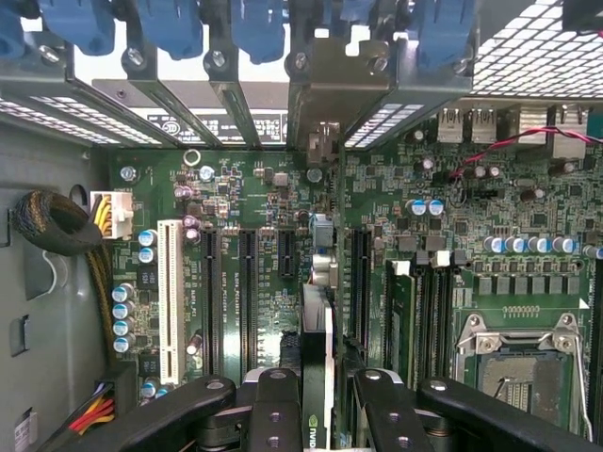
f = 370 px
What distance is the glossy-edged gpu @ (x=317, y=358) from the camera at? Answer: Around 13.1 cm.
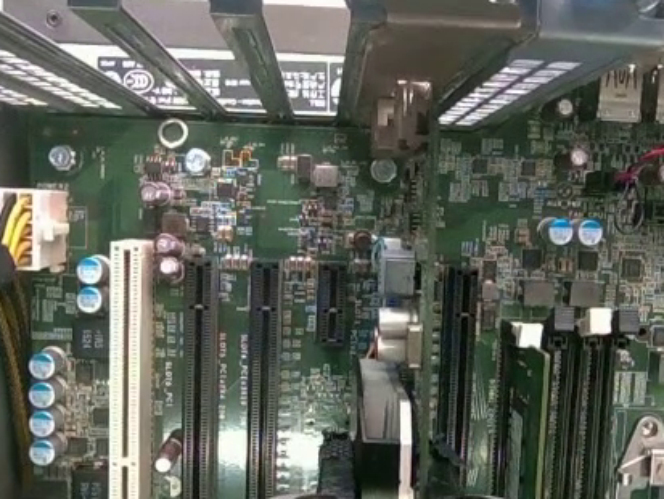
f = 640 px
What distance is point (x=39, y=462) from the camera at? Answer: Around 19.7 cm.
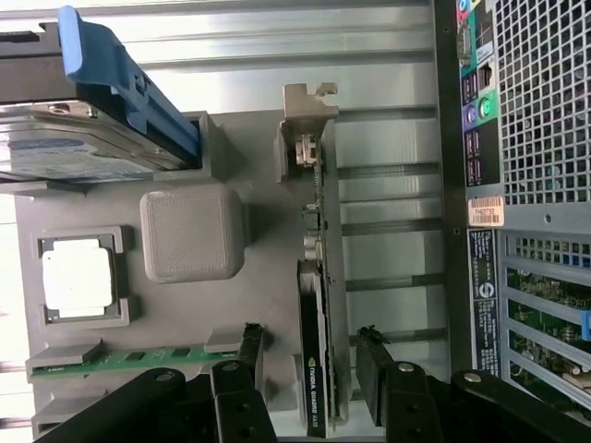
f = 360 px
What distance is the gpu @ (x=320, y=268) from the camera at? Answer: Around 17.6 cm.
